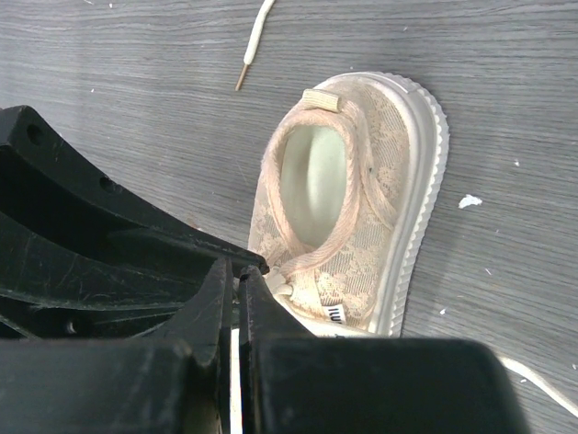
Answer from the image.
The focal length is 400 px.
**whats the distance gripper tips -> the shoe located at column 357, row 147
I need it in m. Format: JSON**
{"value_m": 0.066}

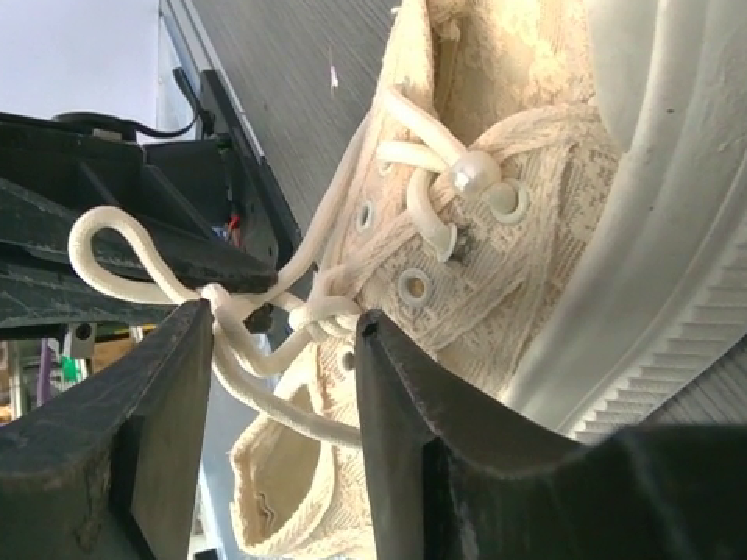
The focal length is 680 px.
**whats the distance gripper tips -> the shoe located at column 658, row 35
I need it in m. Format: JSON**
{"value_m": 0.090}

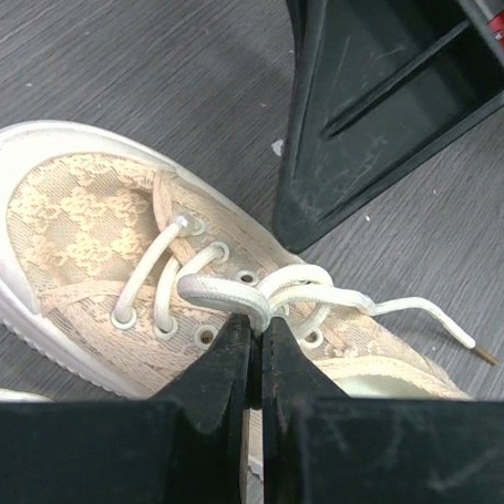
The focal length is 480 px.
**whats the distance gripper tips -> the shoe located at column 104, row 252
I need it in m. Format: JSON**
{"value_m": 0.076}

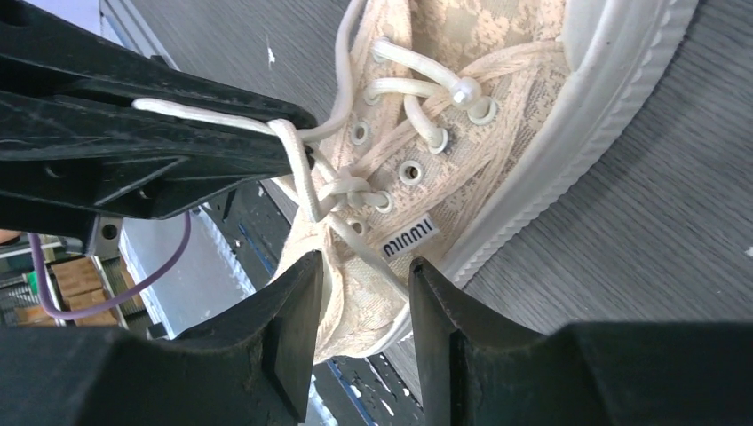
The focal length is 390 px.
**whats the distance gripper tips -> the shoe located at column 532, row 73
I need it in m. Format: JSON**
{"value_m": 0.087}

